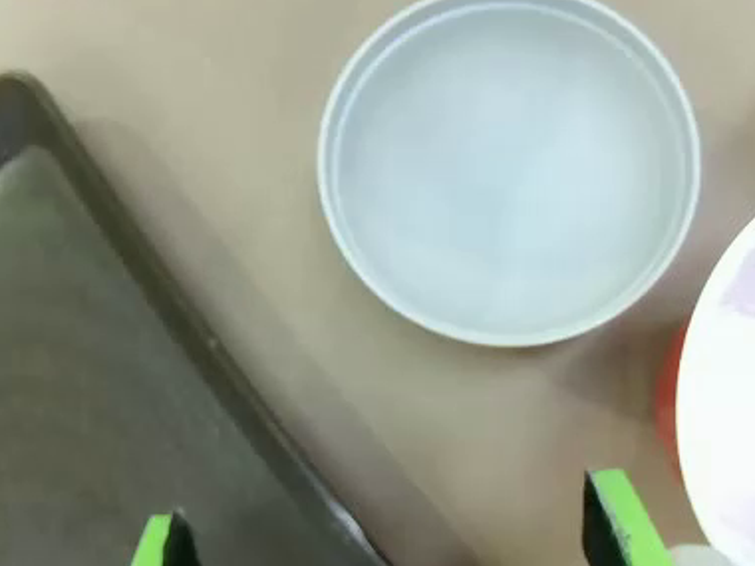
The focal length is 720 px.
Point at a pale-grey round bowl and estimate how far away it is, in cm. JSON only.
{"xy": [509, 161], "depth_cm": 25.0}
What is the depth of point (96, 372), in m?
0.254
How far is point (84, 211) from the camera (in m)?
0.271
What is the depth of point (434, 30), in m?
0.222
